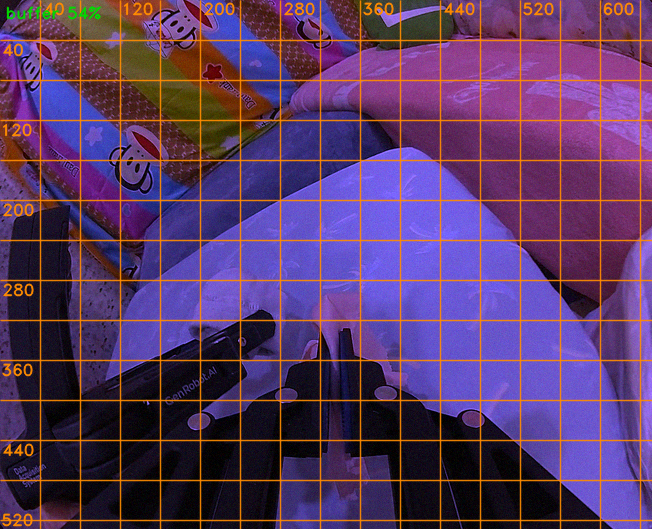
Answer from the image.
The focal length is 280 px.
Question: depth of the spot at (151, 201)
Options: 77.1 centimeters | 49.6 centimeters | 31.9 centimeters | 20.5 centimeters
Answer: 77.1 centimeters

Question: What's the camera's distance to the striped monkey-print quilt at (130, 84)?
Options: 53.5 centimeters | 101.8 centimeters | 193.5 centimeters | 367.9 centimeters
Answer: 53.5 centimeters

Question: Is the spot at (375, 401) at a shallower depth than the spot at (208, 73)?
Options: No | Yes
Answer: Yes

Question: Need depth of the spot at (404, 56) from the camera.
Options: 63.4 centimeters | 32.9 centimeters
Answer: 63.4 centimeters

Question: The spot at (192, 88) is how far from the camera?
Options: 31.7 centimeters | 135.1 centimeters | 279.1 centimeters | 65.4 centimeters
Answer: 65.4 centimeters

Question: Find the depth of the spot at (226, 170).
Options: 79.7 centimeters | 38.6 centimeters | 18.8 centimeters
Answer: 79.7 centimeters

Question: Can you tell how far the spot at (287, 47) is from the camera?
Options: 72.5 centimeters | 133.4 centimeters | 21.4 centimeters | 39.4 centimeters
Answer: 72.5 centimeters

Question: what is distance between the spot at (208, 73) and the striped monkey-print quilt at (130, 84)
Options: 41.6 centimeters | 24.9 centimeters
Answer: 24.9 centimeters

